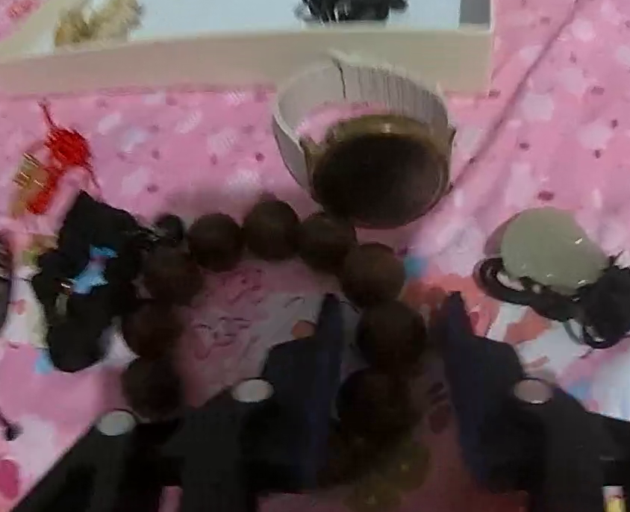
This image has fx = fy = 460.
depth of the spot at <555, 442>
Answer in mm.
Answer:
about 63 mm
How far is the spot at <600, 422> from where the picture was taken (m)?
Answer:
about 0.067 m
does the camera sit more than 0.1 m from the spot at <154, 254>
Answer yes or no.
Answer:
yes
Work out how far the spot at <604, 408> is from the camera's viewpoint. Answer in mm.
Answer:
about 103 mm
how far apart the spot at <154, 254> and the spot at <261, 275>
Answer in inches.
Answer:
about 1.4 in
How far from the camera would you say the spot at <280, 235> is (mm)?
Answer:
about 146 mm
